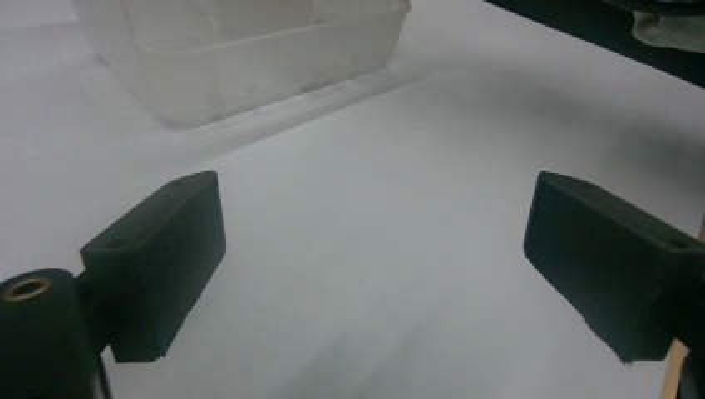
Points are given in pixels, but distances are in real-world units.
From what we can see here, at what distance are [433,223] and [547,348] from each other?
8.0 centimetres

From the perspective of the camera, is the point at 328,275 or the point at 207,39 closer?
the point at 328,275

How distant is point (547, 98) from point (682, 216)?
0.161m

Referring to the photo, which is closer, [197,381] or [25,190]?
[197,381]

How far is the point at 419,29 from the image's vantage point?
0.437m

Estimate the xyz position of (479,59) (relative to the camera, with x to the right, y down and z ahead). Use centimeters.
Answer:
(14.2, -15.8, 40.2)

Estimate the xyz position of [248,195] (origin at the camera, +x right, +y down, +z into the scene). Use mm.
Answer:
(-55, -2, 192)

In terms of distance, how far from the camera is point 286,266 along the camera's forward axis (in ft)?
0.539

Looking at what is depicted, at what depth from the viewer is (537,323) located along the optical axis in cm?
16.6

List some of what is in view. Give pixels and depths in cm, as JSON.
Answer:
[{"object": "tray", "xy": [250, 57], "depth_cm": 21.6}]

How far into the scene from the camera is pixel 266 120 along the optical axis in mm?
243

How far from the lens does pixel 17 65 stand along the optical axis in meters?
0.240

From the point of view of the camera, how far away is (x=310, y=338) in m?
0.142

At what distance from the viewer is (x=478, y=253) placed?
0.628 ft

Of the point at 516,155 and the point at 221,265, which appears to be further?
the point at 516,155

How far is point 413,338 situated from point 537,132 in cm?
23.2

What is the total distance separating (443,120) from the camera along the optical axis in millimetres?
287

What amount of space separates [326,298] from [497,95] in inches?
10.91
